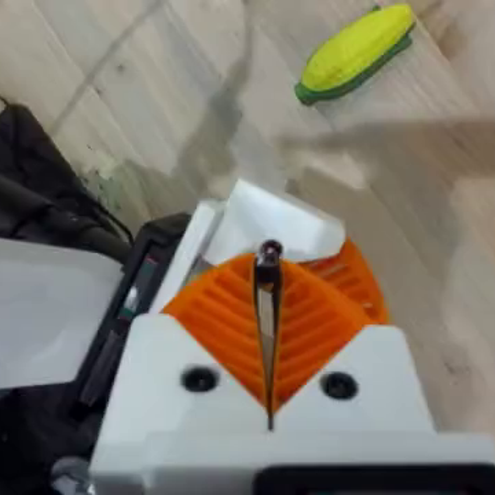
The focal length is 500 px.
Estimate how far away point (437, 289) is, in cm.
38.0
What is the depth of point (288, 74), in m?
0.370
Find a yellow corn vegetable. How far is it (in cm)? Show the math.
Position in the image: (358, 50)
Endpoints: (339, 32), (371, 76)
Apparent size = √((371 - 339)² + (76 - 32)²) = 54 px
True size ≈ 3.7 cm
Depth = focal length · true size / apparent size = 500 · 3.7 / 54 = 34.3 cm
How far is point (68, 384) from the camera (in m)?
0.225
